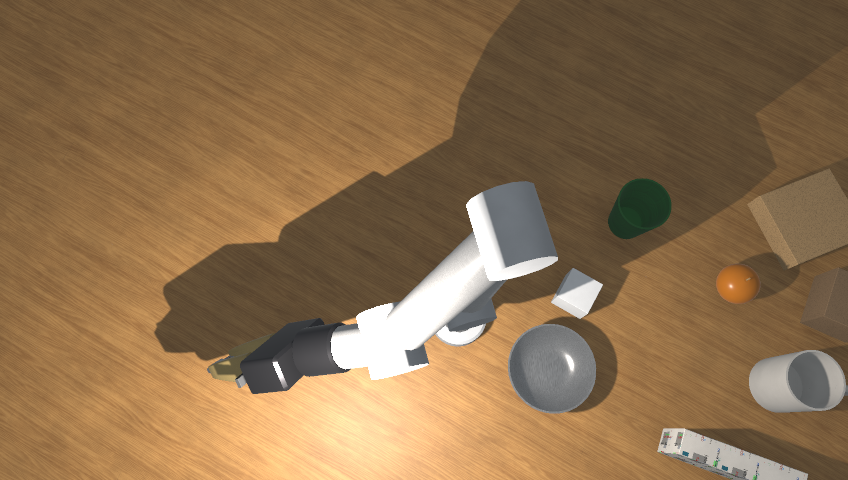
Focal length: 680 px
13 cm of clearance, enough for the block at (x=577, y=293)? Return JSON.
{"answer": true}

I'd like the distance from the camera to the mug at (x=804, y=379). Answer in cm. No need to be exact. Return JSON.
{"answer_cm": 109}

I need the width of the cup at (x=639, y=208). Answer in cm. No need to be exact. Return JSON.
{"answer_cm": 10}

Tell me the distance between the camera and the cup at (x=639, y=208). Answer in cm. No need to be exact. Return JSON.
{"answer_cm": 116}

